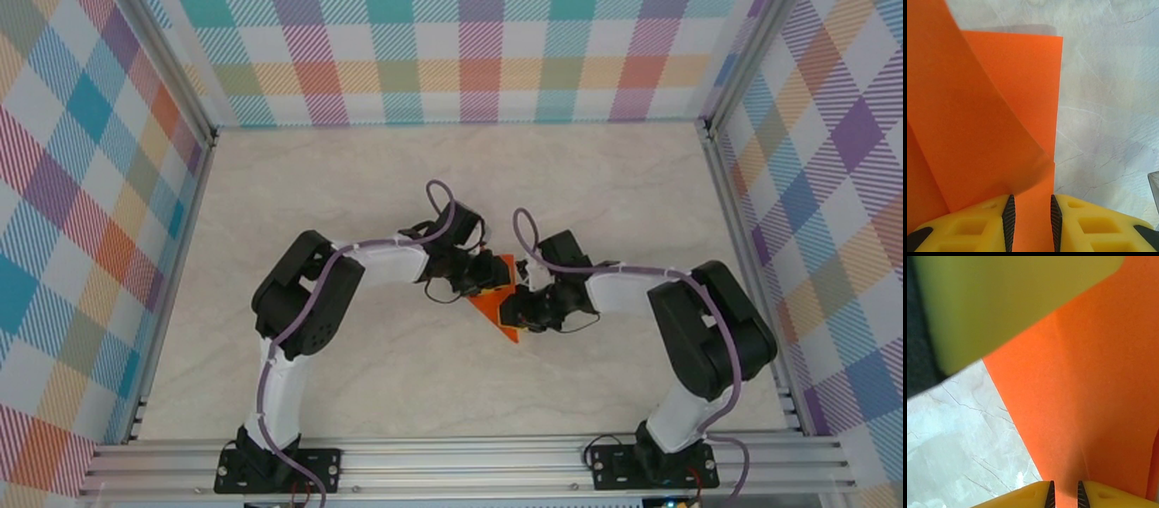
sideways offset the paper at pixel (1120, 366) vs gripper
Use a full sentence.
The sideways correction needed to align the end effector with the paper at pixel (1120, 366) is 0.014 meters to the right.
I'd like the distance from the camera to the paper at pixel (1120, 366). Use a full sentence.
The picture puts the paper at pixel (1120, 366) at a depth of 0.070 meters.
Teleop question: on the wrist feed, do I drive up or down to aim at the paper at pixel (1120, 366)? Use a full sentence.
To be aimed dead at the paper at pixel (1120, 366), I should move in my camera view up.
